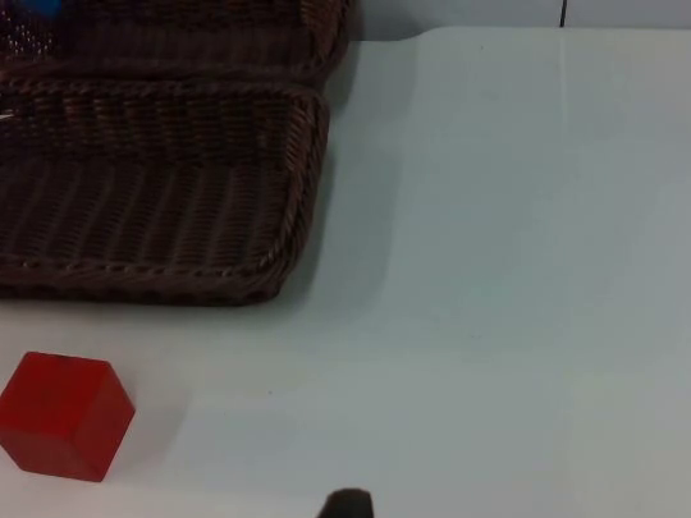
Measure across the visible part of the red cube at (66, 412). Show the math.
True size: about 6.5 cm
Endpoints: (58, 476), (73, 358)
Apparent size = sqrt((73 - 58)^2 + (476 - 358)^2) = 119 px
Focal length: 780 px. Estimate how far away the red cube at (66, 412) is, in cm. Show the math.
Depth = focal length * true size / apparent size = 780 * 6.5 / 119 = 42.6 cm
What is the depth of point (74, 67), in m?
0.574
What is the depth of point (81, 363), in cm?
42.4
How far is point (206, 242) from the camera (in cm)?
53.1
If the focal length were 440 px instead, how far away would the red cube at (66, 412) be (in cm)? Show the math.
Depth = focal length * true size / apparent size = 440 * 6.5 / 119 = 24.0 cm
